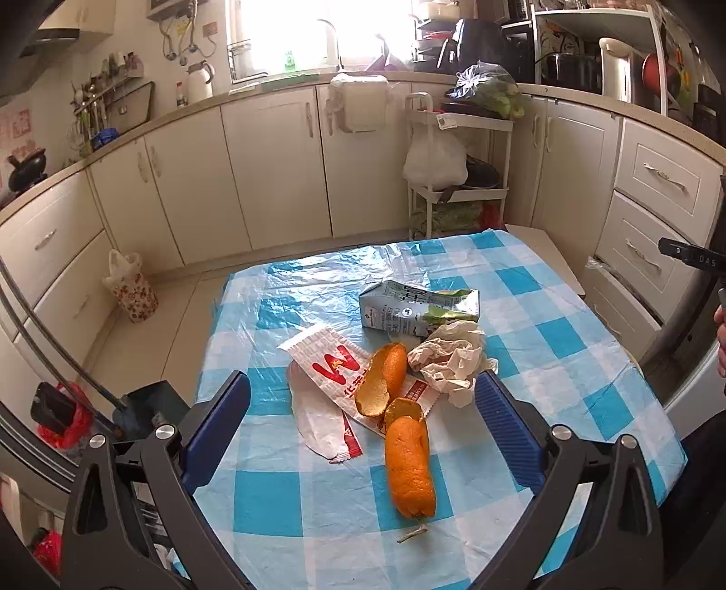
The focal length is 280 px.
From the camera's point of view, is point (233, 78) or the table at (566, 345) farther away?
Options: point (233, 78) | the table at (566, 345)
point (233, 78)
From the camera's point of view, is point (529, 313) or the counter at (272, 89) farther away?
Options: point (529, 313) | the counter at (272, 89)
the counter at (272, 89)
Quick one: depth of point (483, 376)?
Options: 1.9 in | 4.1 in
4.1 in
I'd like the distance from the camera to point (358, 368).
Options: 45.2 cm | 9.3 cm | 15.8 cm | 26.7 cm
26.7 cm
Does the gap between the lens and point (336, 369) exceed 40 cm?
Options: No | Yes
No
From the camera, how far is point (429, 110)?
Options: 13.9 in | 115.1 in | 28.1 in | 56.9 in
28.1 in
